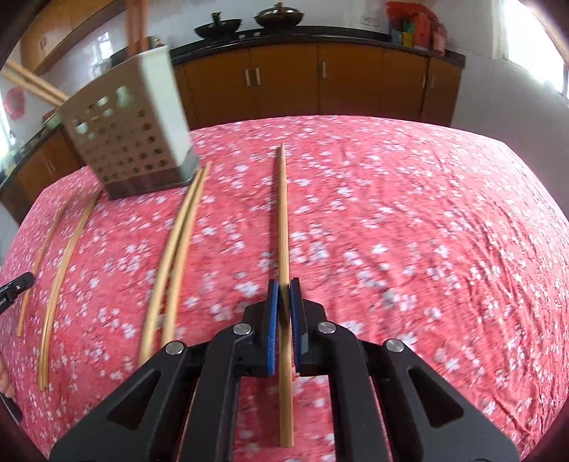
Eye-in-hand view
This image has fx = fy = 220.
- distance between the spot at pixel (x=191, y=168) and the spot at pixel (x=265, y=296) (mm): 159
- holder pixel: (x=131, y=138)
